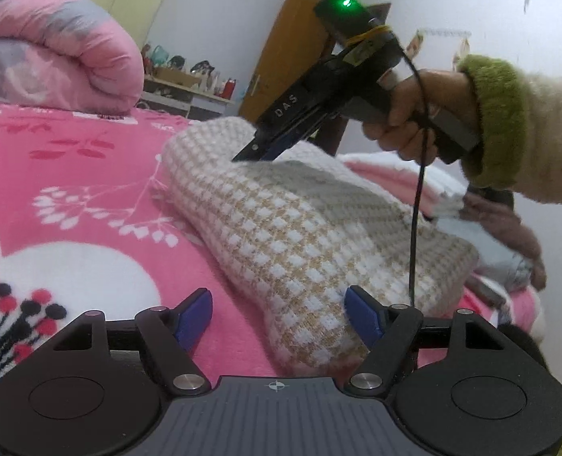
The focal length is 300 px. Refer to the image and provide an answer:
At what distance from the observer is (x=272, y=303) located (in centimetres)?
15.1

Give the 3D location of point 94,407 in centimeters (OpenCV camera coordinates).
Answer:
(-3.8, 3.8, 4.5)

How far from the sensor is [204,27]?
2089 mm

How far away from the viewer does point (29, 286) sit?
0.11 m

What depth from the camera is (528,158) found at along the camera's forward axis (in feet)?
0.60

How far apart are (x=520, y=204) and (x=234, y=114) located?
2.16m

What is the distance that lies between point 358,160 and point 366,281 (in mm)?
590

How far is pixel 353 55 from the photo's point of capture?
20.0 cm

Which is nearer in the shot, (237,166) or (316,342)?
(316,342)

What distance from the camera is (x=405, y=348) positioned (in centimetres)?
7.4

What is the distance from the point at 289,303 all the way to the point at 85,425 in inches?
4.48

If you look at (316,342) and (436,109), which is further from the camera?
(436,109)

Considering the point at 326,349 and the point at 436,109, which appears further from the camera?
the point at 436,109

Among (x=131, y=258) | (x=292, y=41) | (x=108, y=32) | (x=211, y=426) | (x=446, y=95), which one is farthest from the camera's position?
(x=292, y=41)

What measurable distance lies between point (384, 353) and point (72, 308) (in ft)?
0.42

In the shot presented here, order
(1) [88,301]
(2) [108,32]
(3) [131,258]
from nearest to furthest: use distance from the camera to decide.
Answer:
(1) [88,301]
(3) [131,258]
(2) [108,32]

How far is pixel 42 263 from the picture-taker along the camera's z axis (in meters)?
0.12

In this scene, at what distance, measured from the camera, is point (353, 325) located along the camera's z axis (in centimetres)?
12.6

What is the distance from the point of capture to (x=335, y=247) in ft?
0.54

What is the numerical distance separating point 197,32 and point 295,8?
863 mm

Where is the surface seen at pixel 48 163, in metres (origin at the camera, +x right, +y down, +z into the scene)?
(-0.259, -0.071, 0.255)

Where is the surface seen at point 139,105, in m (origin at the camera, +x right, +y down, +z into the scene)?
(-1.016, -0.884, 1.860)

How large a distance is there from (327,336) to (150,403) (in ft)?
0.31
